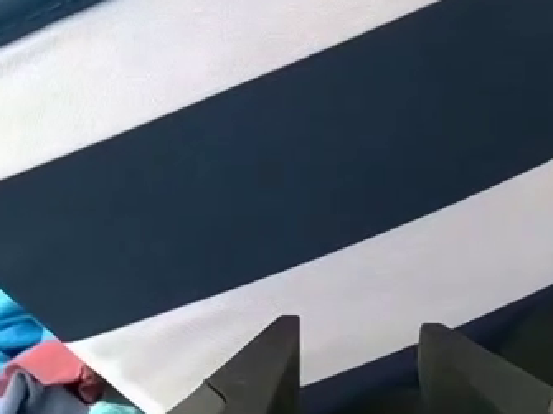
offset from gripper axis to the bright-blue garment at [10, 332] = Left 25.3 centimetres and down 15.6 centimetres.
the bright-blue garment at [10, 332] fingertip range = 40.8 centimetres.
